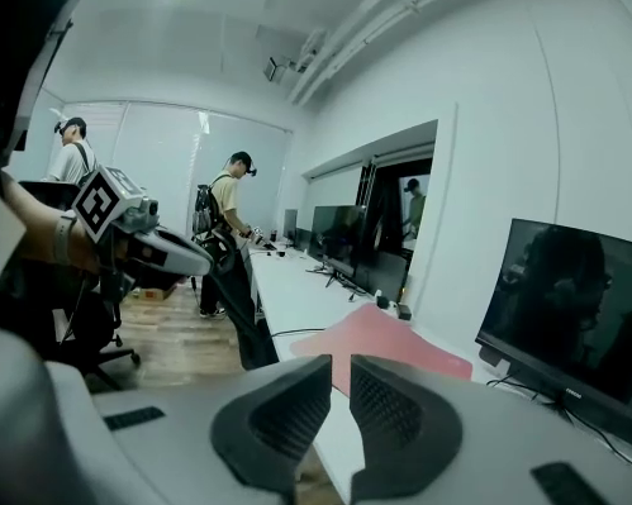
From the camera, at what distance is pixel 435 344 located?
0.561 metres

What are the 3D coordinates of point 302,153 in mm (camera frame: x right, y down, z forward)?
(-227, -1449, 2680)

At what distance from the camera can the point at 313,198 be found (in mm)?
2587

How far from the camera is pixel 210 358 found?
1260 millimetres

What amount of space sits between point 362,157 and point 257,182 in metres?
1.548

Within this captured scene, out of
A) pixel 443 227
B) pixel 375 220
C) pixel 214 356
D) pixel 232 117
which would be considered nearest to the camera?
pixel 443 227

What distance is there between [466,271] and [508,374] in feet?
1.355

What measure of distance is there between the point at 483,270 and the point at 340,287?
73.1 centimetres

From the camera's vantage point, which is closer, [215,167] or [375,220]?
[375,220]

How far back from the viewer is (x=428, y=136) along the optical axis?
95.0 cm

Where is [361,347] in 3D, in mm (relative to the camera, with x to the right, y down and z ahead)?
(132, 284, 518)

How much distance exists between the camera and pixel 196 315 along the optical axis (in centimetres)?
178.2

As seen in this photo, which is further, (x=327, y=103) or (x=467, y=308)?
(x=327, y=103)

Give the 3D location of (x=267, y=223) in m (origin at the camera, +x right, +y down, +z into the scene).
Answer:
(-0.683, -0.414, 2.703)

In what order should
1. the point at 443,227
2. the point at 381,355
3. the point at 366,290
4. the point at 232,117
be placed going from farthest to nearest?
the point at 232,117 > the point at 366,290 > the point at 443,227 > the point at 381,355

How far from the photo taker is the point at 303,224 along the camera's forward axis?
9.097 feet

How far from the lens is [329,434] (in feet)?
0.803

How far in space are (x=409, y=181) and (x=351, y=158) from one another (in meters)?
0.604

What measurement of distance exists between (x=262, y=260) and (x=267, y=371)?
1.420 metres

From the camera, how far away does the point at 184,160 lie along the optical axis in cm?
211.4

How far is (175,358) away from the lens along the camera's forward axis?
3.788ft

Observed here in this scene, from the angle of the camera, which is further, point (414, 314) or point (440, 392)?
point (414, 314)

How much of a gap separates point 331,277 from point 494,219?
0.913m
